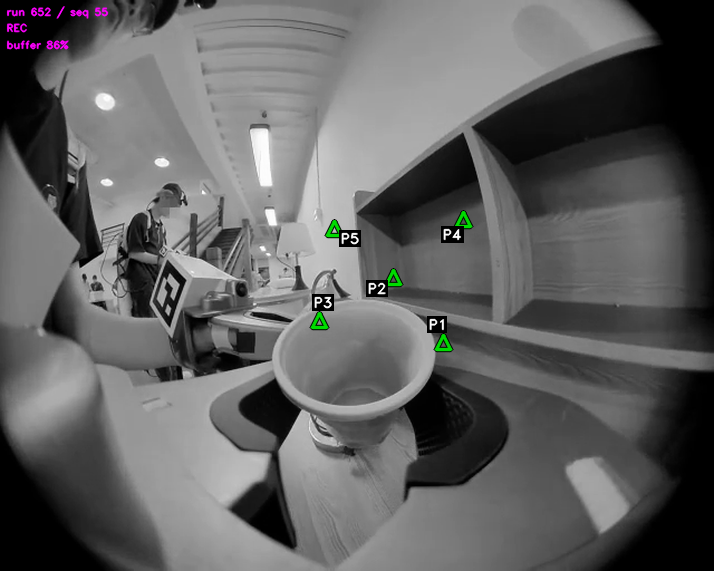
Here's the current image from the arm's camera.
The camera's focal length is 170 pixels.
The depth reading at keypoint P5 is 104.9 centimetres.
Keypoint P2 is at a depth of 44.7 centimetres.
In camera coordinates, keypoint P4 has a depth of 27.6 centimetres.
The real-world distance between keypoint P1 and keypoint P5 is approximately 92.3 centimetres.
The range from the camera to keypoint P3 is 7.8 centimetres.
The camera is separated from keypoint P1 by 34.7 centimetres.
